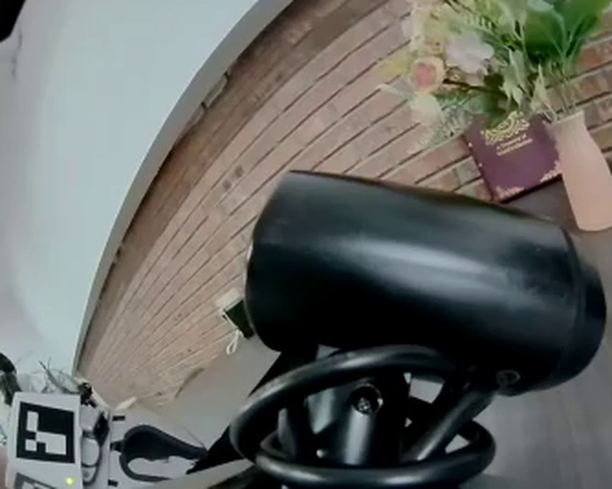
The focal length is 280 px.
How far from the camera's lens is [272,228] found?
0.088 meters

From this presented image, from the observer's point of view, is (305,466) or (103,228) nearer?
(305,466)

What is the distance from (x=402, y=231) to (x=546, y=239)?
46mm

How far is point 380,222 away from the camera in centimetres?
8.1

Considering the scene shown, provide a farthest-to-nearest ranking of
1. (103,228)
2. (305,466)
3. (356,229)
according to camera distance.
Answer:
(103,228) → (356,229) → (305,466)

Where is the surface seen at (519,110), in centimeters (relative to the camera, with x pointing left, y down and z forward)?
(-20.6, -14.9, 23.4)

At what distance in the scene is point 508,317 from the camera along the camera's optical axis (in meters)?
0.062

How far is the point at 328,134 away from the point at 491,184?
1.352ft

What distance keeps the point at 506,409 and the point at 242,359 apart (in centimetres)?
61.3

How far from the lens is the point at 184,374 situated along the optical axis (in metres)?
1.562

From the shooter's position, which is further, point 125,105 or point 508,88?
point 125,105

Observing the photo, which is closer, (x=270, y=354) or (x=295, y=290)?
(x=295, y=290)

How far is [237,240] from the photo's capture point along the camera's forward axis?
0.982m

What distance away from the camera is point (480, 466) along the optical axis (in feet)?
0.162

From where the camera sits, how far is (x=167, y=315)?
137.7 cm

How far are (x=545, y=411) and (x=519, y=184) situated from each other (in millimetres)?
521

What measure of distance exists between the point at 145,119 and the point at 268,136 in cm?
39.4

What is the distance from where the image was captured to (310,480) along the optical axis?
2.07 inches

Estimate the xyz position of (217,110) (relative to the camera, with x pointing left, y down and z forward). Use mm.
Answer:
(273, -421, 853)

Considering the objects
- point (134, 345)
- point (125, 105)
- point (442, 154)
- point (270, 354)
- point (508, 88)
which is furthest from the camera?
point (134, 345)

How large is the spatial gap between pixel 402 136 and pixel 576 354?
677 millimetres

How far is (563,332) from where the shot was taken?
5.6 centimetres

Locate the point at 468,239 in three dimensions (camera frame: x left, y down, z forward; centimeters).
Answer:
(-4.6, -0.3, 7.2)
